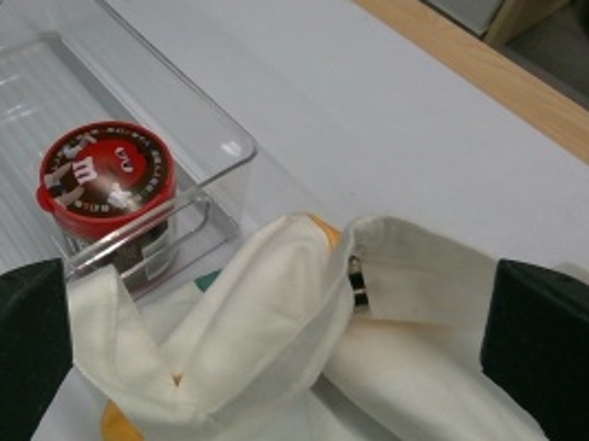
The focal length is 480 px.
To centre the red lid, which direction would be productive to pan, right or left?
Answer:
left
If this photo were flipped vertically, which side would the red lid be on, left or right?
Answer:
left
